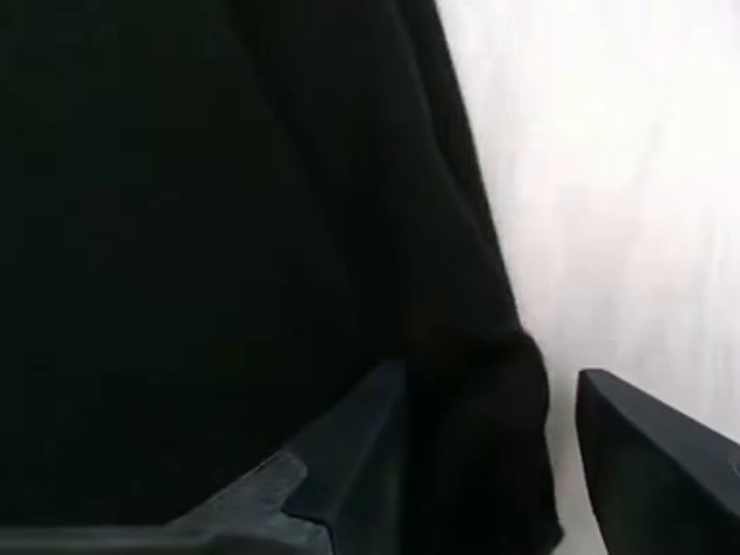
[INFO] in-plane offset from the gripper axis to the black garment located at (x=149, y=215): 61 mm left and 30 mm up
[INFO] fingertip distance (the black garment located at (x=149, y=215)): 69 mm
